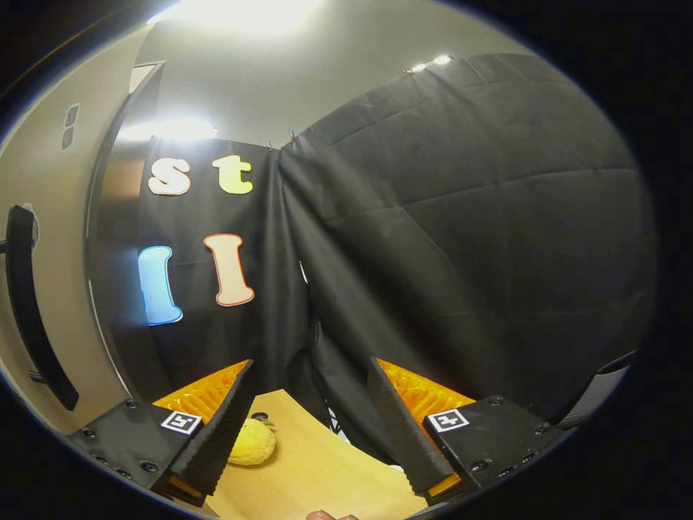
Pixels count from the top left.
In terms of distance from the camera, does the surface at column 412, row 362 exceed the surface at column 493, row 170?
A: No B: Yes
B

Say how far the surface at column 471, row 154 is from the surface at column 486, row 235.
A: 0.106 m B: 0.401 m C: 0.165 m D: 0.257 m
D

Between the surface at column 446, row 256 and the surface at column 486, row 235, which is nearer the lens?
A: the surface at column 486, row 235 B: the surface at column 446, row 256
A

Compute the depth of the surface at column 442, row 111 in camera coordinates.
A: 1.021 m B: 1.934 m C: 0.539 m D: 3.664 m
C

